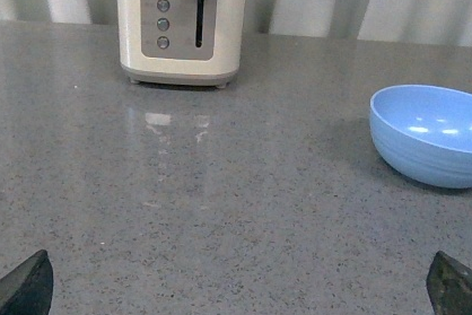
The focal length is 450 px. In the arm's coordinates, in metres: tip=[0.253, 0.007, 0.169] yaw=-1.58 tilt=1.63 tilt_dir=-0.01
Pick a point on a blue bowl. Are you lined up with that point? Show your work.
Blue bowl: pixel (436, 155)
Where the gripper would land if it went straight down: below the picture
Error right in the picture ≈ 0.182 m
Error up in the picture ≈ 0.232 m
Picture right, in the arm's axes = (cos(yaw), sin(yaw)) = (cos(-1.58), sin(-1.58)) = (-0.009, -1.000)
Picture up, in the arm's axes = (-sin(yaw), cos(yaw)) = (1.000, -0.009)
Move = error right * picture right + error up * picture up = 0.182 * (-0.009, -1.000) + 0.232 * (1.000, -0.009) = (0.230, -0.184) m
Goal = tip + move = (0.253, 0.007) + (0.230, -0.184) = (0.483, -0.177) m
Length of the move = sqrt(0.230^2 + (-0.184)^2) = 0.295 m
Lined up (within 0.02 m)? 0.295 >= 0.02, so no
